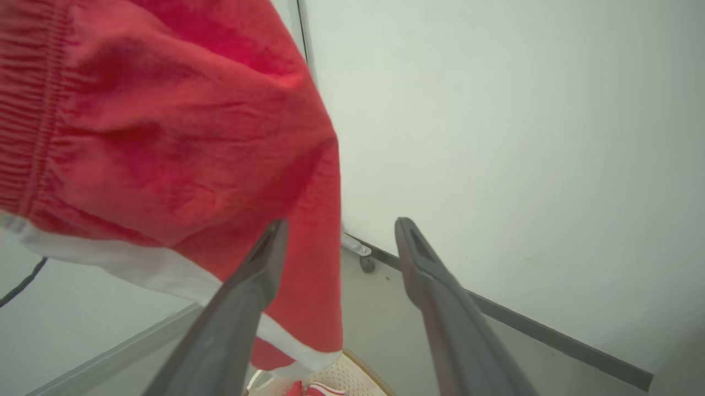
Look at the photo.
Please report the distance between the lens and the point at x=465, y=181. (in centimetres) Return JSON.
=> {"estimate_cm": 60.1}
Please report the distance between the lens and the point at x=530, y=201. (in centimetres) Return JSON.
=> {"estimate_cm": 52.3}
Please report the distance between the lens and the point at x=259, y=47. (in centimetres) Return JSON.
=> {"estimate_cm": 10.6}
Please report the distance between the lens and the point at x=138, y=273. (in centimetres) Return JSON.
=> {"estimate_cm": 11.7}
